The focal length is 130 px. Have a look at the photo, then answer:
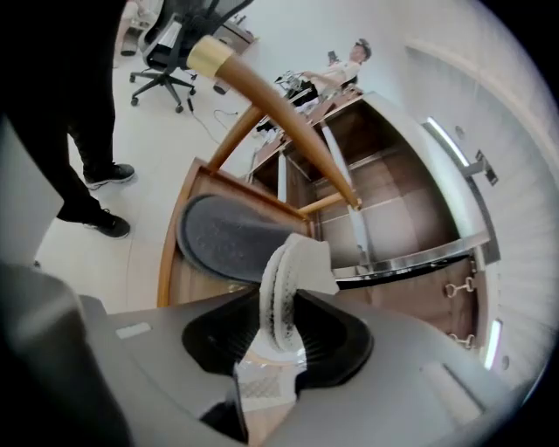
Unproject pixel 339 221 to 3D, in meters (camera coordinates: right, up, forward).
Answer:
(0.369, 0.011, 0.801)

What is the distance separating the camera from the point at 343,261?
701 mm

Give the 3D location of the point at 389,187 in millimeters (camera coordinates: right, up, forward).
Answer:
(636, 210, 632)

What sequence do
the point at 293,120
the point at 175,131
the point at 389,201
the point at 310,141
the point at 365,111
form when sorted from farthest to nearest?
1. the point at 175,131
2. the point at 389,201
3. the point at 365,111
4. the point at 310,141
5. the point at 293,120

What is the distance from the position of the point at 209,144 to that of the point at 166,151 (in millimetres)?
361

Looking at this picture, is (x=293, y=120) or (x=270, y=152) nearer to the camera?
(x=293, y=120)

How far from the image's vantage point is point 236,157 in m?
1.115

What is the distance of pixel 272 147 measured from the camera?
34.95 inches

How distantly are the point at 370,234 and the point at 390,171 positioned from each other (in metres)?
0.419

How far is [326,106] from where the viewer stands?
0.577m

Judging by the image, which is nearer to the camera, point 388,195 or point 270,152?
point 388,195

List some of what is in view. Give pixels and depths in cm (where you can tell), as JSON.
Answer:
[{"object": "wooden rack", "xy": [263, 94]}, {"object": "slipper", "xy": [286, 270]}, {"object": "shelf", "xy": [389, 194], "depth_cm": 62.9}]

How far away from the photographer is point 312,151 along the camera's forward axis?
159 millimetres

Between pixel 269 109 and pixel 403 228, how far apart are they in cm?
78.2

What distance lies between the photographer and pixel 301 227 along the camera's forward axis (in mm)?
336

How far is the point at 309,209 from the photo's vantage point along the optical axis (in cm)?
32.6

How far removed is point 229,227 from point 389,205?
81.7cm

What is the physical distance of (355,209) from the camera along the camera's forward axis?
304 mm
